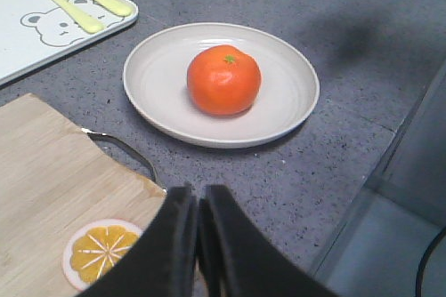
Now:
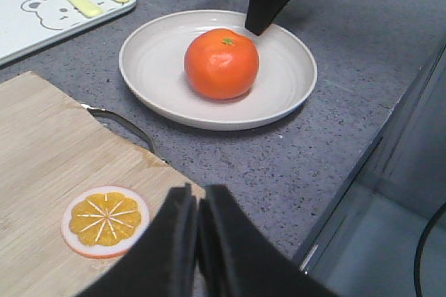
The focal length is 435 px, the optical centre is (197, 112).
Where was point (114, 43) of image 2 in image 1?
[115, 60]
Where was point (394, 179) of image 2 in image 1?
[395, 181]
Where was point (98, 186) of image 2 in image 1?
[99, 219]
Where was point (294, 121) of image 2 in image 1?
[296, 143]
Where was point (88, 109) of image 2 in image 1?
[89, 134]
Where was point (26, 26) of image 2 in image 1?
[26, 42]
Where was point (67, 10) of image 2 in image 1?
[67, 24]
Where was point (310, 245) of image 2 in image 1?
[312, 276]
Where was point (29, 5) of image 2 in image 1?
[29, 20]
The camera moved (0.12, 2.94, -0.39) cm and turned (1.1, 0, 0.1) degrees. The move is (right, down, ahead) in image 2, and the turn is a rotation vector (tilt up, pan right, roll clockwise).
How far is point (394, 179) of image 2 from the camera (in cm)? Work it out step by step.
In image 1: (395, 181)
Lens distortion: small
With the camera's turn undone = (395, 181) rotated by (-1.1, 0, -0.1) degrees = (396, 189)
Disparity in y = 189 − 179 = 10 px
Pixels from centre = 189 − 112 = 77 px
Depth = (focal length × move down − pixels from centre × move ahead) ÷ disparity = (435 × 2.94 − 77 × (-0.39)) ÷ 10 = (1278.9 − (-30.03)) ÷ 10 = 1308.93 ÷ 10 = 130.9 cm
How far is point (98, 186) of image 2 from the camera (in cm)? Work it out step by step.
In image 1: (99, 219)
Lens distortion: small
With the camera's turn undone = (99, 219) rotated by (-1.1, 0, -0.1) degrees = (99, 228)
Disparity in y = 228 − 186 = 42 px
Pixels from centre = 228 − 112 = 116 px
Depth = (focal length × move down − pixels from centre × move ahead) ÷ disparity = (435 × 2.94 − 116 × (-0.39)) ÷ 42 = (1278.9 − (-45.24)) ÷ 42 = 1324.14 ÷ 42 = 31.5 cm
